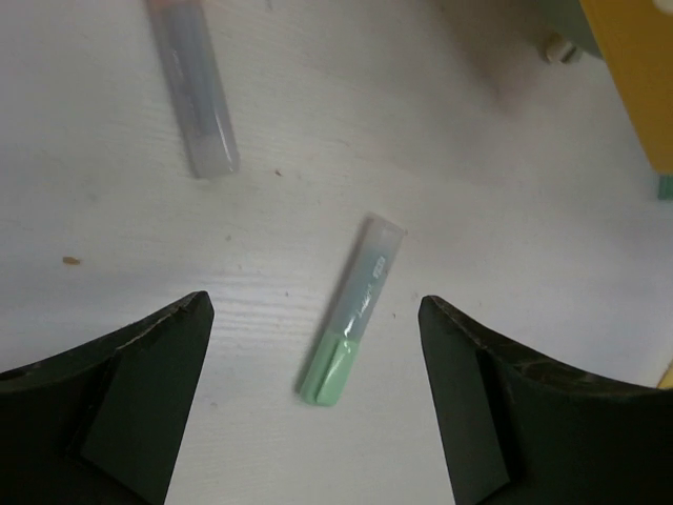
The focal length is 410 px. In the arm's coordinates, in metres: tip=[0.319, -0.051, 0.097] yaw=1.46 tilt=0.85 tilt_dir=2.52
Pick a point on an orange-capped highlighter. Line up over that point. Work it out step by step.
Orange-capped highlighter: at (179, 20)
Going straight down, the gripper lands at: (245, 265)
Error right in the picture ≈ -0.030 m
Error up in the picture ≈ 0.111 m
Picture right, in the arm's axes = (cos(yaw), sin(yaw)) = (cos(1.46), sin(1.46)) = (0.111, 0.994)
Picture up, in the arm's axes = (-sin(yaw), cos(yaw)) = (-0.994, 0.111)
Move = error right · picture right + error up · picture up = -0.030 · (0.111, 0.994) + 0.111 · (-0.994, 0.111) = (-0.114, -0.017) m
Target = tip + move = (0.319, -0.051) + (-0.114, -0.017) = (0.205, -0.068) m
Distance to move = √((-0.114)² + (-0.017)²) = 0.115 m
Lined up before moving (within 0.02 m)? 0.115 ≥ 0.02, so no
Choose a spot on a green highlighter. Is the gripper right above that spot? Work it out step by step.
Green highlighter: at (323, 384)
Going straight down, the gripper lands at: (245, 265)
Error right in the picture ≈ 0.040 m
Error up in the picture ≈ -0.072 m
Picture right, in the arm's axes = (cos(yaw), sin(yaw)) = (cos(1.46), sin(1.46)) = (0.111, 0.994)
Picture up, in the arm's axes = (-sin(yaw), cos(yaw)) = (-0.994, 0.111)
Move = error right · picture right + error up · picture up = 0.040 · (0.111, 0.994) + (-0.072) · (-0.994, 0.111) = (0.076, 0.032) m
Target = tip + move = (0.319, -0.051) + (0.076, 0.032) = (0.395, -0.019) m
Distance to move = √(0.076² + 0.032²) = 0.082 m
Lined up (within 0.02 m)? 0.082 ≥ 0.02, so no
